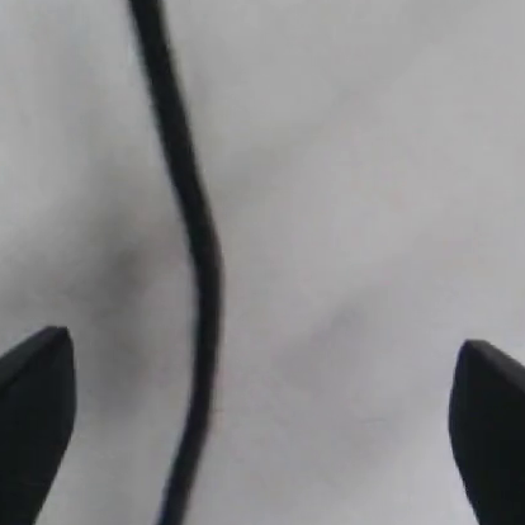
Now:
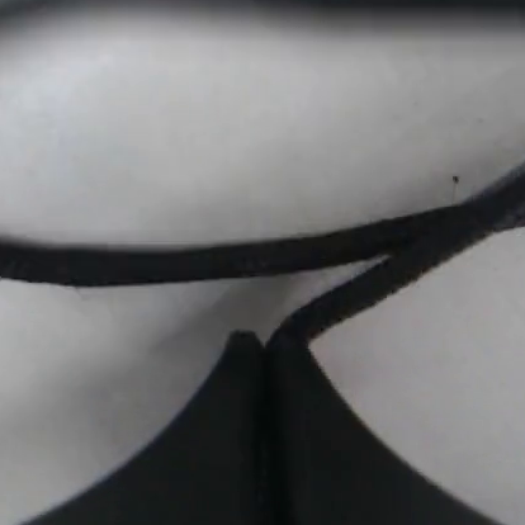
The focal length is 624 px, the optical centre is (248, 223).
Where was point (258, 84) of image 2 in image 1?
out of view
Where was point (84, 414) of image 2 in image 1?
out of view
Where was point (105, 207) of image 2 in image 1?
out of view
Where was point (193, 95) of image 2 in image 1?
out of view
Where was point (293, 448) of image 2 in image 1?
on the gripper
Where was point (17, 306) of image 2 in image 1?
out of view
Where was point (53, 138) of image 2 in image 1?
out of view
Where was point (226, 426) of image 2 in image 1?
on the gripper
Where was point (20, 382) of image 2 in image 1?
out of view
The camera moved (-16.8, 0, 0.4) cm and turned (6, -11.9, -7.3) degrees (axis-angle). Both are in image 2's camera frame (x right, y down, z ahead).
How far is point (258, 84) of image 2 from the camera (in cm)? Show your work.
Match in image 1: out of view, so can't triangulate
Depth by eye ≈ 12.2 cm
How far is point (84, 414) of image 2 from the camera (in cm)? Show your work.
Match in image 1: out of view, so can't triangulate
Depth by eye ≈ 13.1 cm
